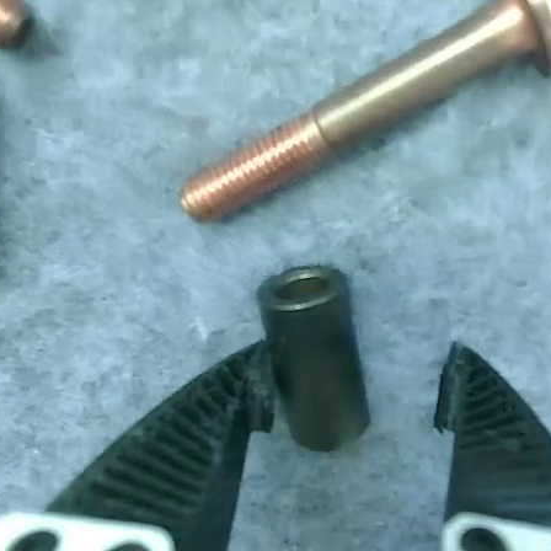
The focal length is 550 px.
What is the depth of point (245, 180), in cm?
10.0
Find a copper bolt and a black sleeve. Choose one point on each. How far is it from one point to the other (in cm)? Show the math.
Copper bolt: pixel (399, 84), depth ~ 9.1 cm
Black sleeve: pixel (313, 357), depth ~ 10.5 cm
Gap in the image plane ~ 4.9 cm
Depth gap = 10.5 - 9.1 = 1.4 cm
Total distance = sqrt(gap in the image plane**2 + depth gap**2) = sqrt(4.9**2 + 1.4**2) = 5.1 cm
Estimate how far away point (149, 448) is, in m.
0.092
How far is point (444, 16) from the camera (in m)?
0.095
